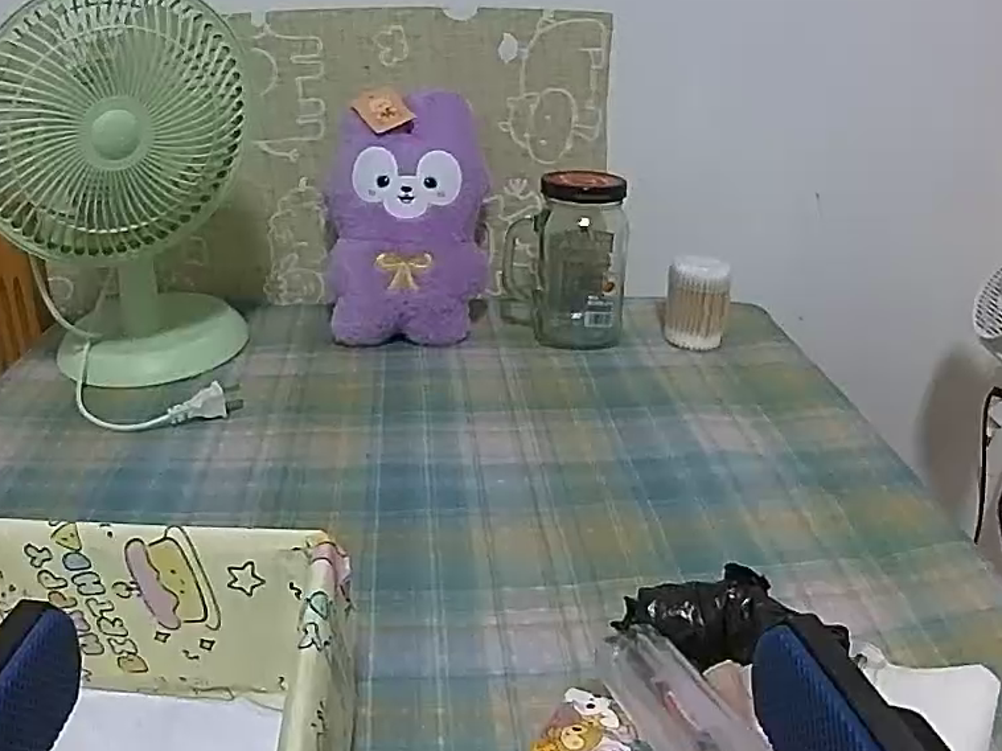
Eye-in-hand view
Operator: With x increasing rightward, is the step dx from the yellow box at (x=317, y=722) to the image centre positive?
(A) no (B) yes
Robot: (B) yes
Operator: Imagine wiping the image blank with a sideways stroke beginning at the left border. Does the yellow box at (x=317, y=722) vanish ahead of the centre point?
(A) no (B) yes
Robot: (B) yes
